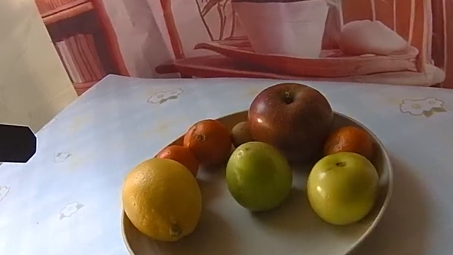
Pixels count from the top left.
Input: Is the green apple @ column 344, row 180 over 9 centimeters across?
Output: no
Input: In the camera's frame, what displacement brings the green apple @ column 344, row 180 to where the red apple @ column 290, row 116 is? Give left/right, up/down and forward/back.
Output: 2.7 centimeters left / 4.6 centimeters up / 4.8 centimeters forward
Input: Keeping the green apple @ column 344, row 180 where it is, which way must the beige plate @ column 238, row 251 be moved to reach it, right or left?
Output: right
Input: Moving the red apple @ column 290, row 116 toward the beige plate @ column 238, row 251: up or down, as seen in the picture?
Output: down
